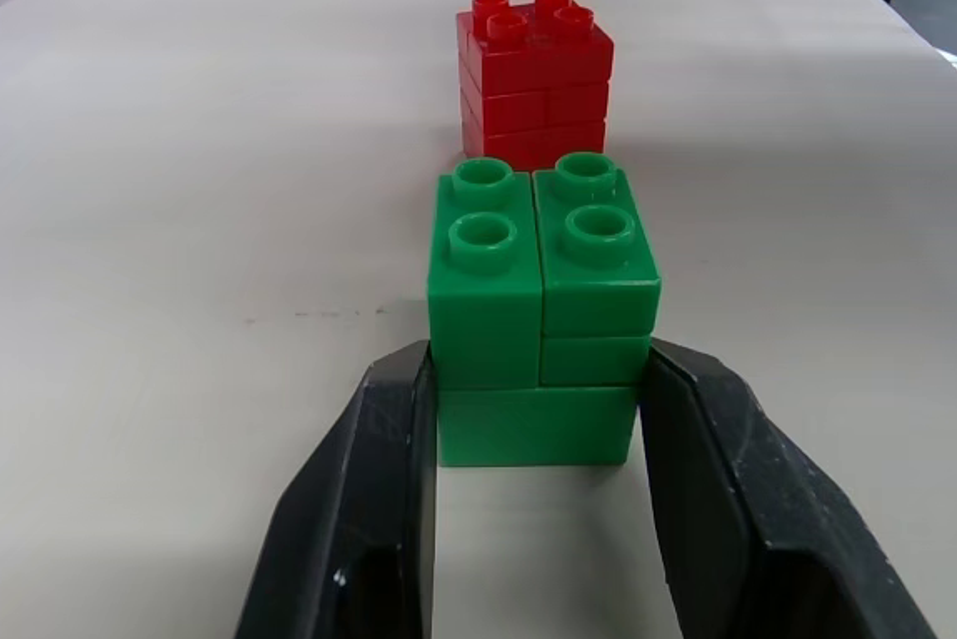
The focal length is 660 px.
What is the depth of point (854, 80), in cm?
21.4
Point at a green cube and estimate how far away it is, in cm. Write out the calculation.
Location: (484, 284)
Endpoints: (429, 273), (539, 273)
Span in the image = 539 - 429 = 110 px
Real span ≈ 1.5 cm
Distance from the camera = focal length * real span / span in the image = 660 * 1.5 / 110 = 9.0 cm
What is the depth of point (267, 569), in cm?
6.3
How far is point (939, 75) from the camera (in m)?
0.215
